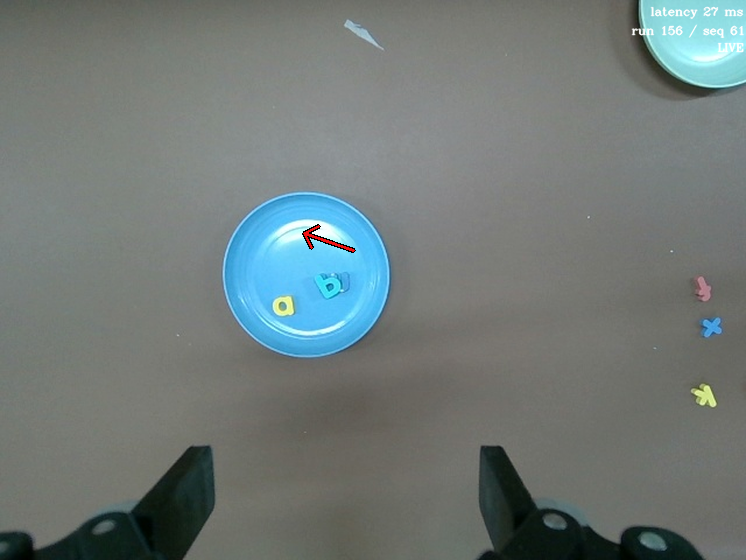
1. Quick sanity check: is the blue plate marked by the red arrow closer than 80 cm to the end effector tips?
yes
